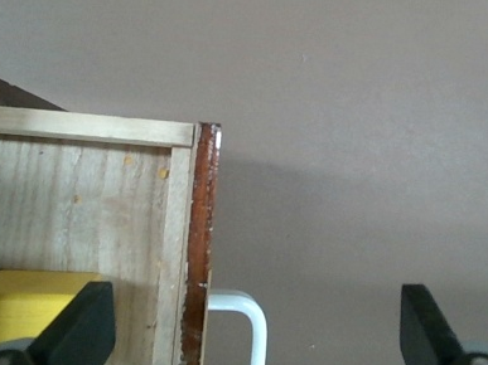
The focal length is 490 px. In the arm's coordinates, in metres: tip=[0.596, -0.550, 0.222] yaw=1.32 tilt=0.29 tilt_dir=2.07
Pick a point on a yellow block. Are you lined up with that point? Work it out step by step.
Yellow block: at (13, 310)
Spot straight below the gripper: (215, 235)
Gap right in the picture ≈ -0.093 m
Gap up in the picture ≈ -0.008 m
Picture right, in the arm's axes = (cos(yaw), sin(yaw)) = (cos(1.32), sin(1.32)) = (0.248, 0.969)
Picture up, in the arm's axes = (-sin(yaw), cos(yaw)) = (-0.969, 0.248)
Move = gap right * picture right + gap up * picture up = -0.093 * (0.248, 0.969) + (-0.008) * (-0.969, 0.248) = (-0.015, -0.092) m
Target = tip + move = (0.596, -0.550) + (-0.015, -0.092) = (0.581, -0.642) m
Length of the move = sqrt((-0.015)^2 + (-0.092)^2) = 0.093 m
Lined up (within 0.02 m)? 0.093 >= 0.02, so no
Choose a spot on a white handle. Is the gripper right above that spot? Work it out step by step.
White handle: at (255, 348)
Spot straight below the gripper: (215, 235)
Gap right in the picture ≈ 0.010 m
Gap up in the picture ≈ -0.038 m
Picture right, in the arm's axes = (cos(yaw), sin(yaw)) = (cos(1.32), sin(1.32)) = (0.248, 0.969)
Picture up, in the arm's axes = (-sin(yaw), cos(yaw)) = (-0.969, 0.248)
Move = gap right * picture right + gap up * picture up = 0.010 * (0.248, 0.969) + (-0.038) * (-0.969, 0.248) = (0.039, 0.000) m
Target = tip + move = (0.596, -0.550) + (0.039, 0.000) = (0.635, -0.550) m
Length of the move = sqrt(0.039^2 + 0.000^2) = 0.039 m
Lined up (within 0.02 m)? 0.039 >= 0.02, so no
